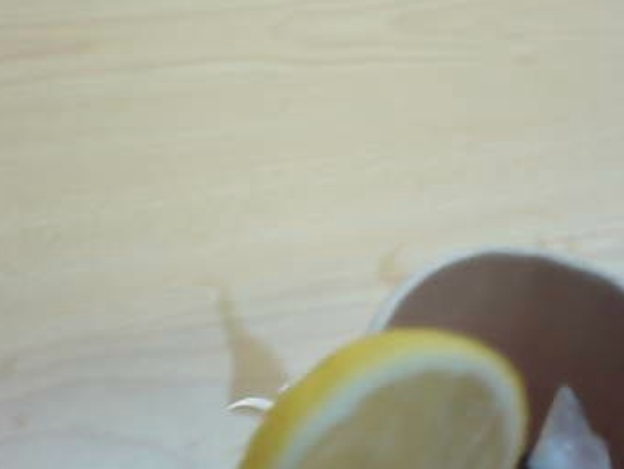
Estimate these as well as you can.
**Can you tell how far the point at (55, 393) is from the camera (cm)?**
It's about 23.4 centimeters away.

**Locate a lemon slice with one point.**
(371, 464)

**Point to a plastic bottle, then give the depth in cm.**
I can't tell, because I don't see any plastic bottle.

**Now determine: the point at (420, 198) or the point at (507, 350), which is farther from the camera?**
The point at (420, 198) is the more distant one.

